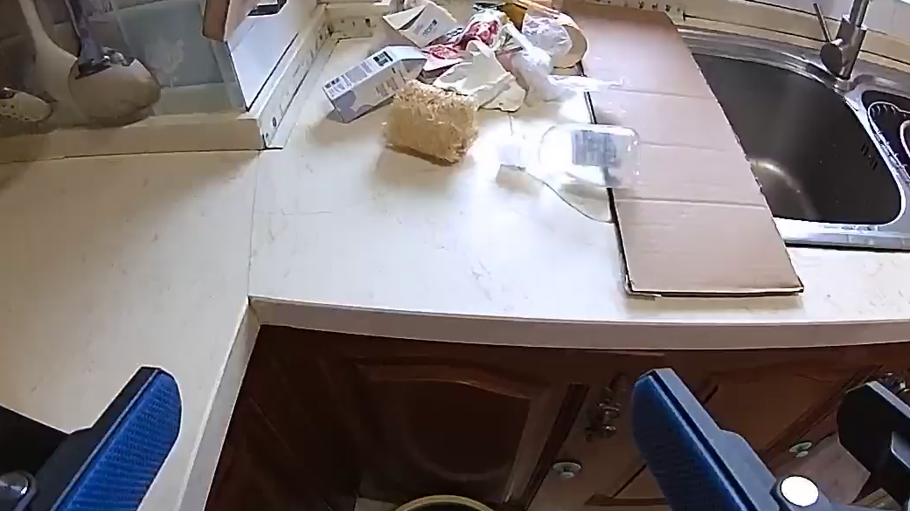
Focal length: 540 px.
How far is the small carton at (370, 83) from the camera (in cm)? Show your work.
Real span ≈ 11.3 cm
Edge pixels: (332, 107), (422, 52)
Span in the image = √((422 - 332)² + (107 - 52)²) = 105 px
Depth = focal length · real span / span in the image = 540 · 11.3 / 105 = 58.1 cm
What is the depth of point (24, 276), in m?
0.46
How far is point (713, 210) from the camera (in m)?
0.43
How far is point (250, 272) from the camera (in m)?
0.44
